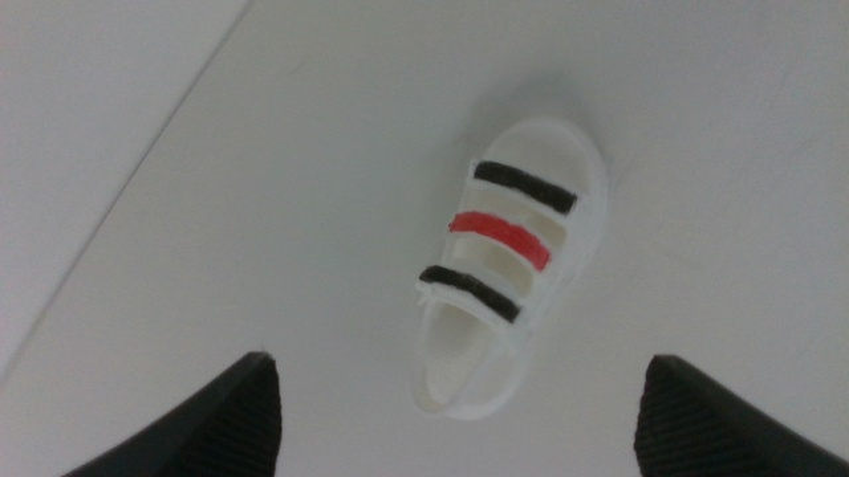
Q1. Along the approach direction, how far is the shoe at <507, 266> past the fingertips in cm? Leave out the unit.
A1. 10.7

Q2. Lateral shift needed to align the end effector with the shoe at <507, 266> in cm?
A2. right by 2.4

